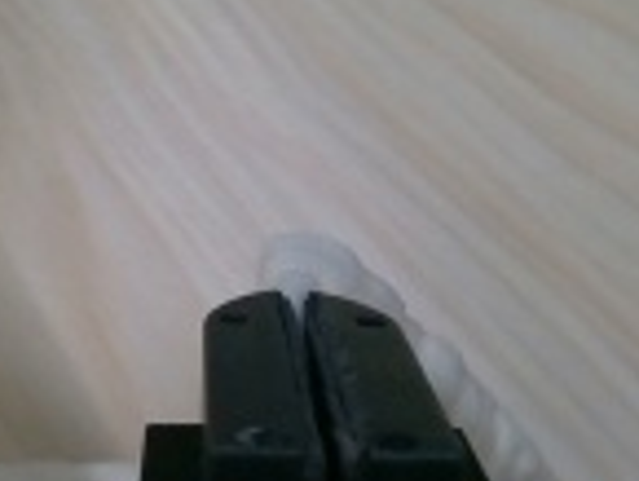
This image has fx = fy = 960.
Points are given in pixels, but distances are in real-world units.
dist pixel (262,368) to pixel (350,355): 0.9 centimetres
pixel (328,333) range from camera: 9.7 centimetres
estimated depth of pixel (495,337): 16.7 centimetres
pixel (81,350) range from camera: 15.8 centimetres
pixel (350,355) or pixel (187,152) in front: Pixel (350,355)
